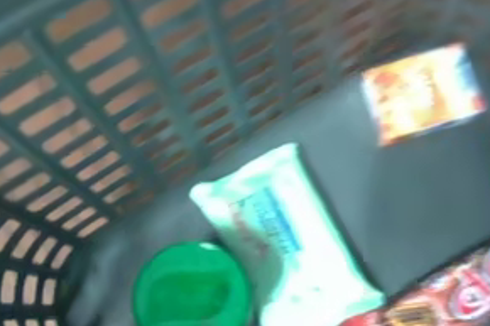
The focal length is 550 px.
[INFO] nearer item, the green round cap vs the red wrapped bar: green round cap
[INFO] physical length of the small orange box (meters): 0.081
[INFO] required jaw opening for the small orange box (meters): 0.056
[INFO] the small orange box camera distance (meters): 0.398
[INFO] the small orange box near (421,90) distance from the red wrapped bar near (468,298) (meters): 0.150
